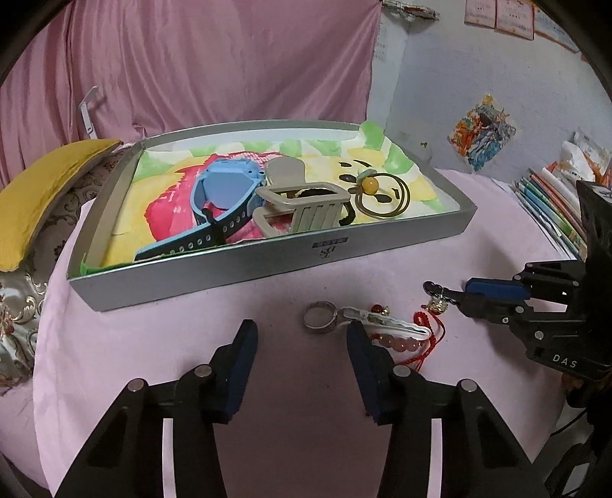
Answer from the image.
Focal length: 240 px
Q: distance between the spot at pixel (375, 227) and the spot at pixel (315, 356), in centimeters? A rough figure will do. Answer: 9 cm
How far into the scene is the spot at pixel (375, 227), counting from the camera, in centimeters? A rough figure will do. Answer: 14 cm
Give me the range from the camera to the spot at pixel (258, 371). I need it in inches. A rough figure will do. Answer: 4 in
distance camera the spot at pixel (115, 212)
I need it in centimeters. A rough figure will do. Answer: 17 cm
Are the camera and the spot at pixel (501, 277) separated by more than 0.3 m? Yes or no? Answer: No
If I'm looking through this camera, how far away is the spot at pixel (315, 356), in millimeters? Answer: 122 mm
